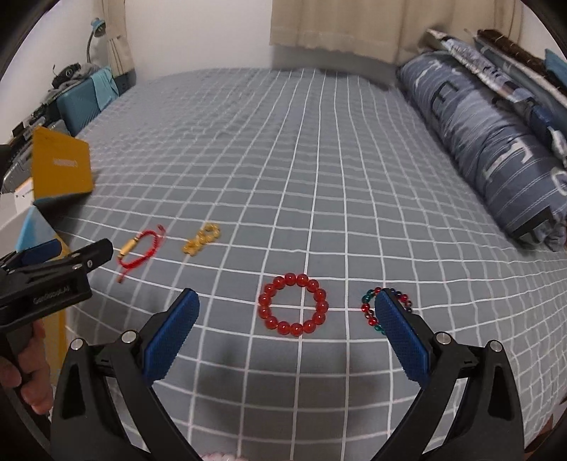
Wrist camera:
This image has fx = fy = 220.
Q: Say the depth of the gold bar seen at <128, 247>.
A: 25.1 cm
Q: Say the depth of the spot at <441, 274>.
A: 25.1 cm
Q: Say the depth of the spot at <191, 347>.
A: 18.4 cm
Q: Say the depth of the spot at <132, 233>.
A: 27.2 cm
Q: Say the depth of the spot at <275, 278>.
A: 23.8 cm
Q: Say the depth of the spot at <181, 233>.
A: 28.0 cm
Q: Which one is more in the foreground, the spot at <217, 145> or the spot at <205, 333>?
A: The spot at <205, 333>
